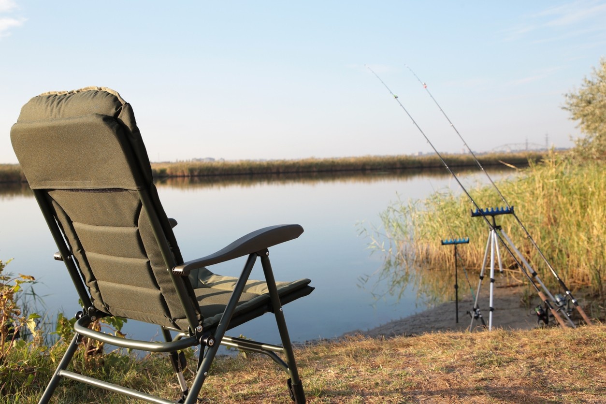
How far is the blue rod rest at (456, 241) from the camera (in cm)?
450.0
